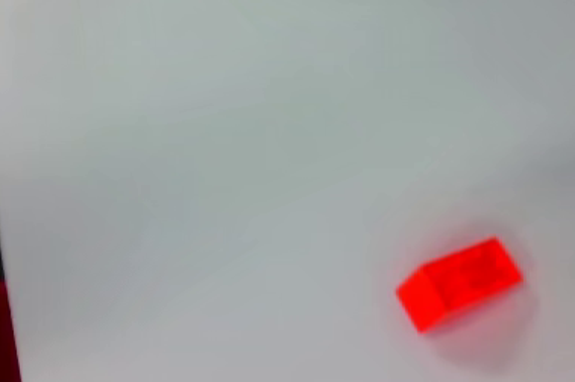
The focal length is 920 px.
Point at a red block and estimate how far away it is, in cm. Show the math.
Pixel: (458, 282)
Opposite edges: (405, 307), (508, 255)
Span in pixels = sqrt((508 - 405)^2 + (307 - 255)^2) = 115 px
Physical span: about 3.5 cm
Depth = focal length * physical span / span in pixels = 920 * 3.5 / 115 = 28.0 cm
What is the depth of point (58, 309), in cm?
30.9
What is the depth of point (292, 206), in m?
0.305
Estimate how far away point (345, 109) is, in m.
0.314
